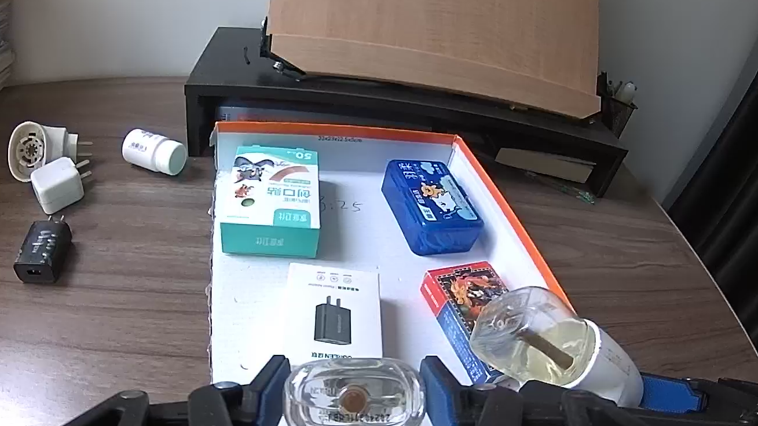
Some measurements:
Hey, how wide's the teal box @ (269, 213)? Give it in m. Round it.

0.07 m

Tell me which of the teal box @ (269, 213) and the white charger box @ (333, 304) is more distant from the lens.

The teal box

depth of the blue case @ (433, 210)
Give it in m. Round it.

0.33 m

